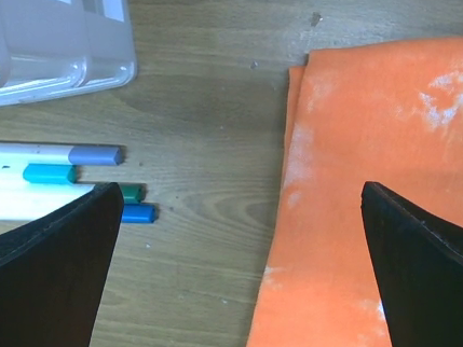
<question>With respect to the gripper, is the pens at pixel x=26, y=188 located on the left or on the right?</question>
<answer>Left.</answer>
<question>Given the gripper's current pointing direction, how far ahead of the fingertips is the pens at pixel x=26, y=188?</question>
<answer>7.2 centimeters.</answer>
